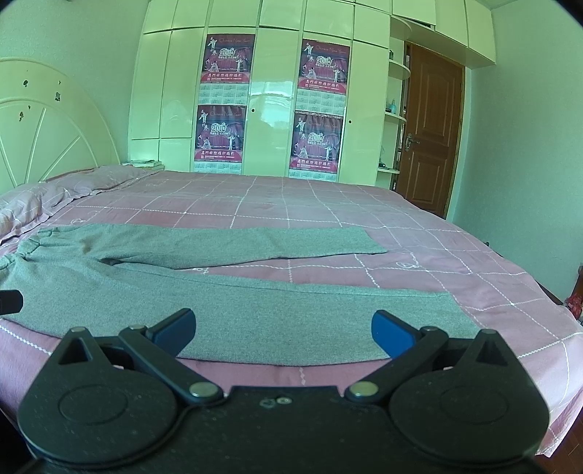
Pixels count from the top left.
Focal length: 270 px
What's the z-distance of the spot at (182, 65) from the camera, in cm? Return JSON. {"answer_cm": 167.2}
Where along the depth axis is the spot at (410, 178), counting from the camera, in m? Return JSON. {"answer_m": 2.565}
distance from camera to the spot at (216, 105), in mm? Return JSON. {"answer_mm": 1845}
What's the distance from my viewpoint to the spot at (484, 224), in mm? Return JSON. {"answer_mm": 2224}
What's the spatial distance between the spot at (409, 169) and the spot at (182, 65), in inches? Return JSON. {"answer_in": 91.8}
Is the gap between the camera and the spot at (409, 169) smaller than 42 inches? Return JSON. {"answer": false}
